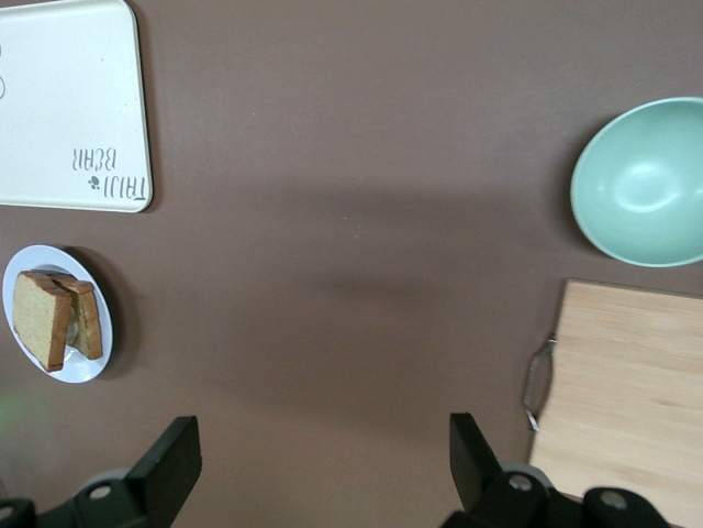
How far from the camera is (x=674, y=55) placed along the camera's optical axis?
1.164ft

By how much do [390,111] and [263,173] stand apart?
16.8 centimetres

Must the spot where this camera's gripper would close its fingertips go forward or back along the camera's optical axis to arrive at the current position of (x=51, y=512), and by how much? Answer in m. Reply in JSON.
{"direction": "back", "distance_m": 0.059}

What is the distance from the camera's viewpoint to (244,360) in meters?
0.58

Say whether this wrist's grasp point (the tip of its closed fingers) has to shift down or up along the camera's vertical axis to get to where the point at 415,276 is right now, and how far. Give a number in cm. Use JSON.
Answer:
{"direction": "up", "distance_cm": 4.8}

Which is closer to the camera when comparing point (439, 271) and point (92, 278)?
point (439, 271)

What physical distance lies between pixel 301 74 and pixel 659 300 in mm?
426

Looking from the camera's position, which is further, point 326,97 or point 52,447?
point 52,447

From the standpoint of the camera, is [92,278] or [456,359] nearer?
[456,359]

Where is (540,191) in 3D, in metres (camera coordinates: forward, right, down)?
(0.413, 0.182, -0.072)

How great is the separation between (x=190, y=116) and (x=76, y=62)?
0.625 feet

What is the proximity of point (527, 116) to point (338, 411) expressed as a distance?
40.6 cm

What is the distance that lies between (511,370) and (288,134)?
36.2cm

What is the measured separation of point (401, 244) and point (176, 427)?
1.179ft

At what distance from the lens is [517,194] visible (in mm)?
420

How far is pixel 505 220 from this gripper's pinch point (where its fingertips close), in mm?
330

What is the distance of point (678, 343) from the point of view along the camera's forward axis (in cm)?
39.6

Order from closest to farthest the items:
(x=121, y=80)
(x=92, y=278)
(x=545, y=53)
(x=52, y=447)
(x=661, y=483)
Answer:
1. (x=545, y=53)
2. (x=661, y=483)
3. (x=121, y=80)
4. (x=92, y=278)
5. (x=52, y=447)

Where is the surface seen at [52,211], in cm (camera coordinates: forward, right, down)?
(64.1, -46.0, -8.2)

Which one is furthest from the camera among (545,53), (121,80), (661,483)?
(121,80)

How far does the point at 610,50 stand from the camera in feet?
1.21

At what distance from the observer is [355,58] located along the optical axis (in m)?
0.44

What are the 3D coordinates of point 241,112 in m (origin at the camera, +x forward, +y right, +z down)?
(0.499, -0.133, -0.180)

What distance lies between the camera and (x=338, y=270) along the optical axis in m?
0.50

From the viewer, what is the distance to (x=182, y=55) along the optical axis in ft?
1.66

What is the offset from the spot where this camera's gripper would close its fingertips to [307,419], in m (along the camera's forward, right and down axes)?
(0.405, -0.052, 0.146)

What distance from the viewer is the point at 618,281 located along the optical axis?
410 millimetres
